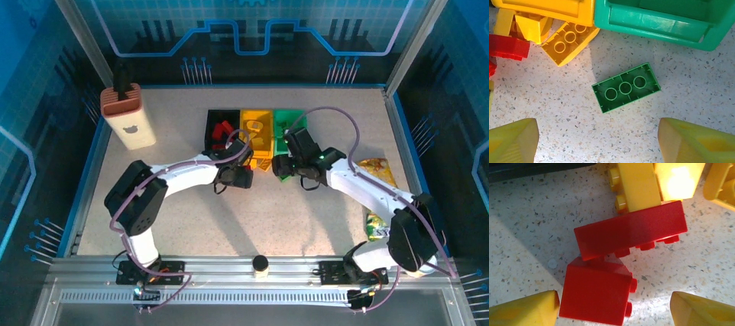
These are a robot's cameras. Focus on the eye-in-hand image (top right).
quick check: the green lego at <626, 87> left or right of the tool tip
Right.

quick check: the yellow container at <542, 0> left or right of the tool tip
Left.

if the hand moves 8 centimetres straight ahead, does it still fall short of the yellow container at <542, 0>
Yes.

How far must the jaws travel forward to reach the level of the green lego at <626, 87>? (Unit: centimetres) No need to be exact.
9 centimetres.

